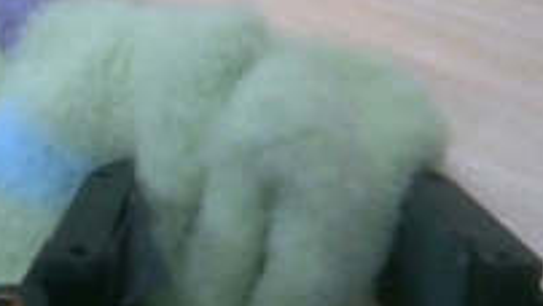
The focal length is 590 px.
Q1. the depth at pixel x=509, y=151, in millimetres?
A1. Roughly 114 millimetres.

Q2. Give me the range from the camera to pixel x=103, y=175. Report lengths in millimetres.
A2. Roughly 88 millimetres.

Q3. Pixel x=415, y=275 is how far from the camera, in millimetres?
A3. Roughly 83 millimetres.

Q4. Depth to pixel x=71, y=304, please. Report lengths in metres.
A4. Roughly 0.065 metres.

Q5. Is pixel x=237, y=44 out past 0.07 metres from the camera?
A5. Yes.

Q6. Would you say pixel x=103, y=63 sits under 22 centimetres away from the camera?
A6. Yes.

